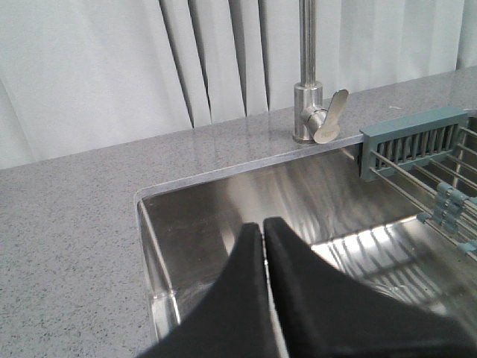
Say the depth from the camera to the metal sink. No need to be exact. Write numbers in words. Twenty-five inches
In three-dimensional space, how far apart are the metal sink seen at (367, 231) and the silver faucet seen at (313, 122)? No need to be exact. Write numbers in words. Nine inches
